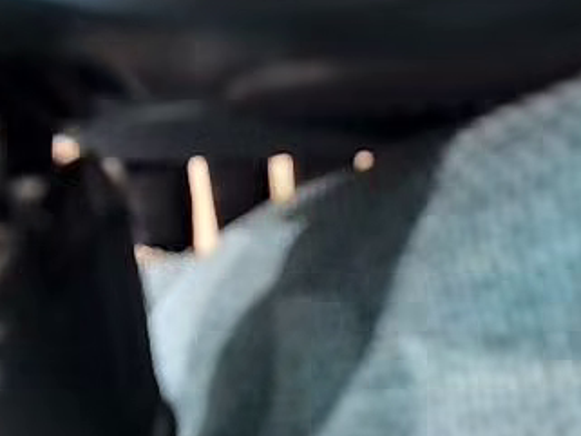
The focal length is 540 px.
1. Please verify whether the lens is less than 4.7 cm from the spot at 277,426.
no
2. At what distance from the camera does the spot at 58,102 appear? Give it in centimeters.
Roughly 6.7 cm.
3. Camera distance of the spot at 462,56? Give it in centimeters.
About 6.1 cm.
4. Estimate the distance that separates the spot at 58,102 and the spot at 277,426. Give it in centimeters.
~5.8 cm
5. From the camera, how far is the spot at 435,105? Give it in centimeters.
7.0 cm from the camera.
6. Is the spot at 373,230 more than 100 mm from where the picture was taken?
no
